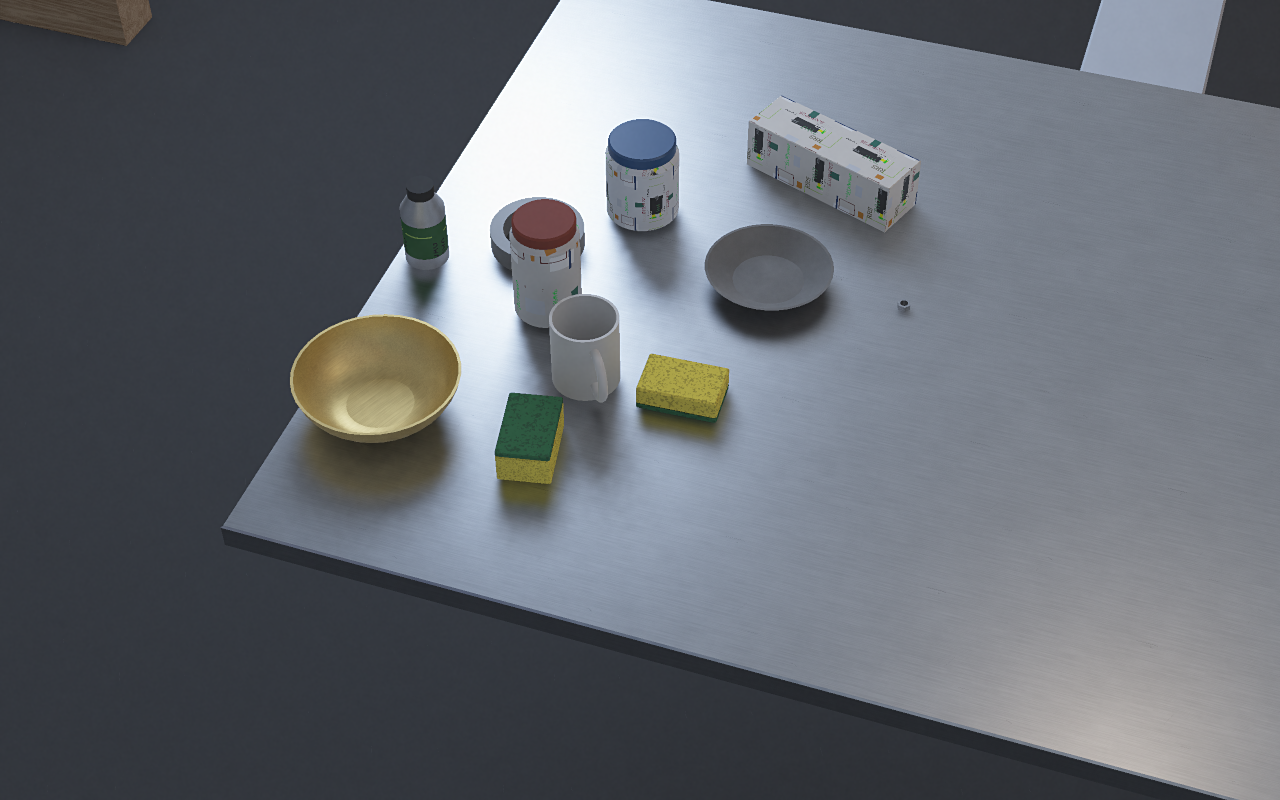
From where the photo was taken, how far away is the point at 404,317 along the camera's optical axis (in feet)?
6.661

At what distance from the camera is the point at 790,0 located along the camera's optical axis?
13.322ft

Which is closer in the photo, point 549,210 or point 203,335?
point 549,210

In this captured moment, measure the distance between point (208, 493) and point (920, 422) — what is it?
1.494 metres

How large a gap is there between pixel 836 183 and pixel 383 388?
1.869 ft

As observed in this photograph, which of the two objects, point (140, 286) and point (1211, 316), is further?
point (140, 286)

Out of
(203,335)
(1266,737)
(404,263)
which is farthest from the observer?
(203,335)

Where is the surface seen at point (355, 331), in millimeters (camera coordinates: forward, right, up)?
(2034, -298, 72)

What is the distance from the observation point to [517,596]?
1.832m

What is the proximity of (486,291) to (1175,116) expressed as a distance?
2.848ft

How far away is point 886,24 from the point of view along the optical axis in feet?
13.119

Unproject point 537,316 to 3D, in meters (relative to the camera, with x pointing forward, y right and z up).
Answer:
(2.069, -0.109, 0.089)

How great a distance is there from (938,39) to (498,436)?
2.304 metres

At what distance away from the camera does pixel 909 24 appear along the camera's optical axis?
13.118 ft

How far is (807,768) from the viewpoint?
2.742 metres

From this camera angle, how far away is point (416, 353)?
2.035 meters

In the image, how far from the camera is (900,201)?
2188 millimetres
